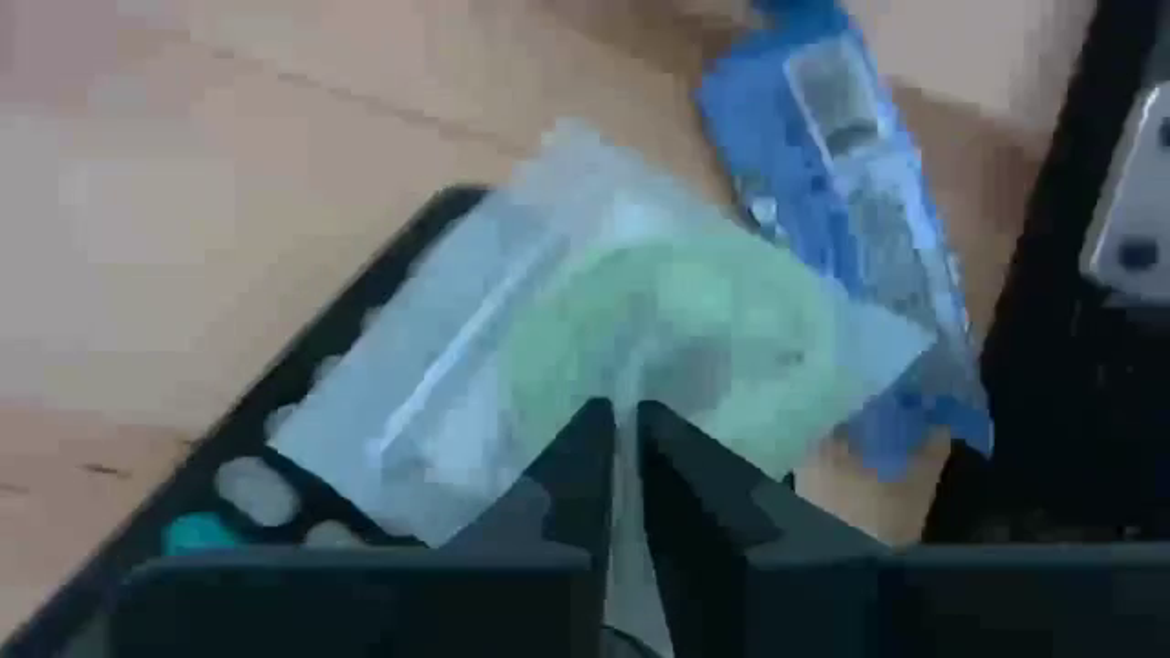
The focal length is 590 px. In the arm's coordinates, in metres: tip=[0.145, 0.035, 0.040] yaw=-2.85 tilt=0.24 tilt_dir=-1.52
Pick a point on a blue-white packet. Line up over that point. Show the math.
Blue-white packet: pixel (807, 128)
Going straight down, the gripper lands at: (611, 372)
Gap right in the image ~ 0.050 m
Gap up in the image ~ 0.065 m
Image right, in the arm's axes = (cos(yaw), sin(yaw)) = (cos(-2.85), sin(-2.85)) = (-0.958, -0.287)
Image up, in the arm's axes = (-sin(yaw), cos(yaw)) = (0.287, -0.958)
Move = gap right * image right + gap up * image up = 0.050 * (-0.958, -0.287) + 0.065 * (0.287, -0.958) = (-0.029, -0.077) m
New position = tip + move = (0.145, 0.035) + (-0.029, -0.077) = (0.116, -0.042) m
Distance to move = sqrt((-0.029)**2 + (-0.077)**2) = 0.082 m
Lined up before moving (within 0.02 m)? 0.082 >= 0.02, so no
